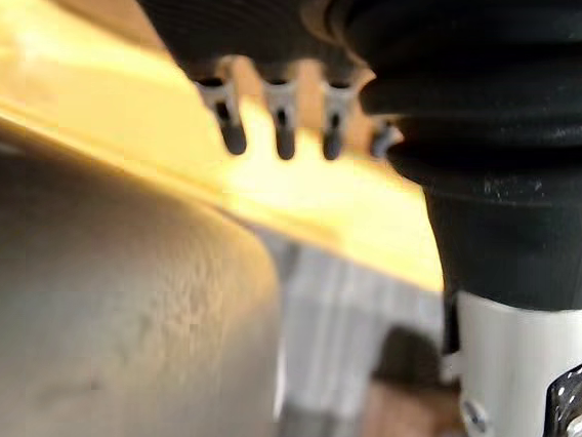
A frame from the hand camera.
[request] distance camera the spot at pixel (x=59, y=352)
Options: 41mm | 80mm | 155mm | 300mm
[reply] 80mm
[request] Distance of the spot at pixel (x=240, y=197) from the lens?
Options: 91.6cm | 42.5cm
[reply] 42.5cm
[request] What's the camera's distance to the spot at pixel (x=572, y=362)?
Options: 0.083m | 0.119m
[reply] 0.083m
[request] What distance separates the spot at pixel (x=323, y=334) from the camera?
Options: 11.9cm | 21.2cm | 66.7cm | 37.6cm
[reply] 66.7cm
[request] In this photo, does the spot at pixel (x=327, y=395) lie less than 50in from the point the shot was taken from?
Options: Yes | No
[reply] Yes
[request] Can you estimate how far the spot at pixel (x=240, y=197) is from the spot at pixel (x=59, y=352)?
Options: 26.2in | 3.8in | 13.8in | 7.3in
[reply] 13.8in
